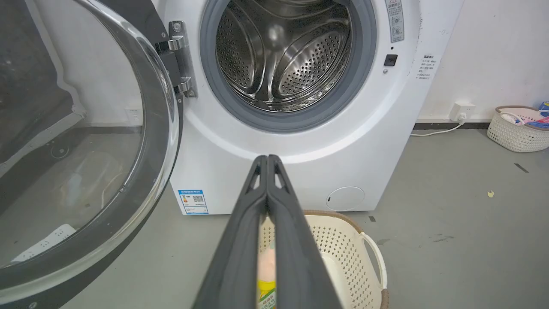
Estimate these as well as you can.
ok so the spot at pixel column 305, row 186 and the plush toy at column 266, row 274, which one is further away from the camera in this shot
The more distant is the spot at pixel column 305, row 186.

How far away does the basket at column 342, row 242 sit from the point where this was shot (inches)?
20.4 inches.

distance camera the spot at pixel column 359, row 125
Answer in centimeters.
49.0 centimeters or so.

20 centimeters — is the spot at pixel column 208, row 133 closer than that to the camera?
nope

